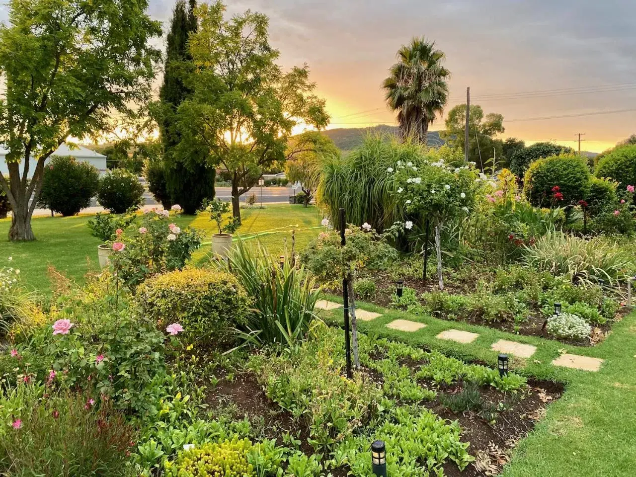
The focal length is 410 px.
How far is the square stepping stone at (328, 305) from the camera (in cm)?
473.4
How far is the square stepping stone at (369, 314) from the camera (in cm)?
433.2
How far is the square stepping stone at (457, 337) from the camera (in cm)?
368.8
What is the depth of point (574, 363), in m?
3.146
